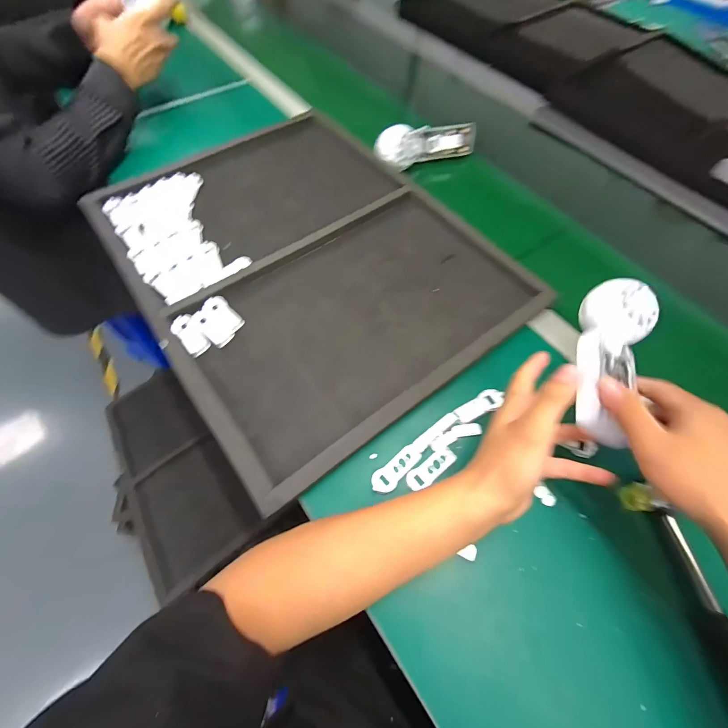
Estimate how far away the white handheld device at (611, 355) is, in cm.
32.0
